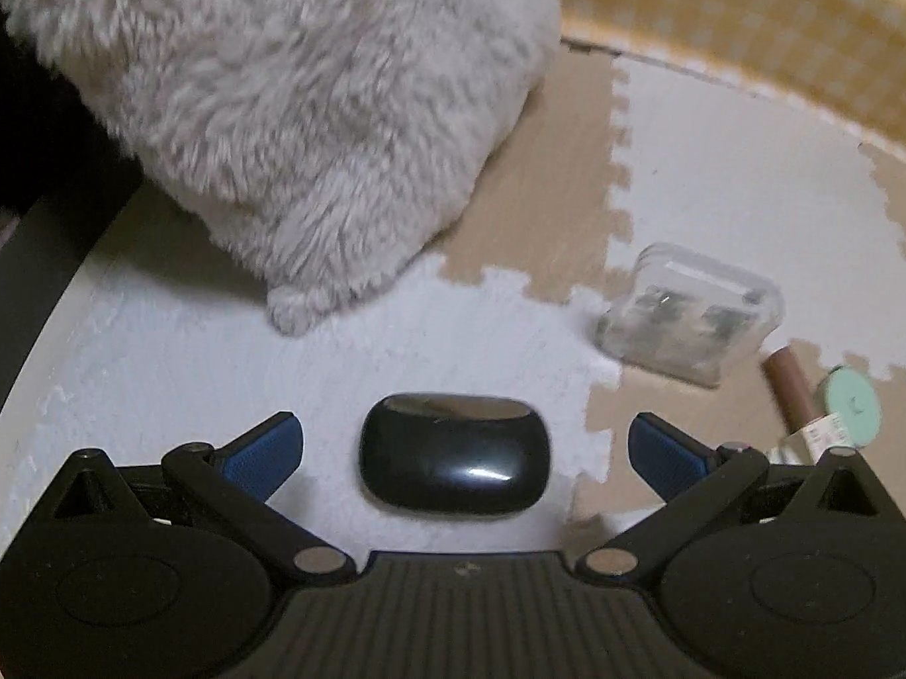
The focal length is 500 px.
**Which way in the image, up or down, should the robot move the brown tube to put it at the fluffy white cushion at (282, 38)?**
up

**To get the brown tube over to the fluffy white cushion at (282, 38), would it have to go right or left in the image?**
left

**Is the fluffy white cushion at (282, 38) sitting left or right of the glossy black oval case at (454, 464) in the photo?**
left

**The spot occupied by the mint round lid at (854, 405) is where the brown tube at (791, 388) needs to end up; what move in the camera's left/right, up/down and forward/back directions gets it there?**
right by 5.2 cm, down by 1.4 cm, back by 0.3 cm

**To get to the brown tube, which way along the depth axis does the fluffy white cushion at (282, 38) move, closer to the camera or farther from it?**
farther

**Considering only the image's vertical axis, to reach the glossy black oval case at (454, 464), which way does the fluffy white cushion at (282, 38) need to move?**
down

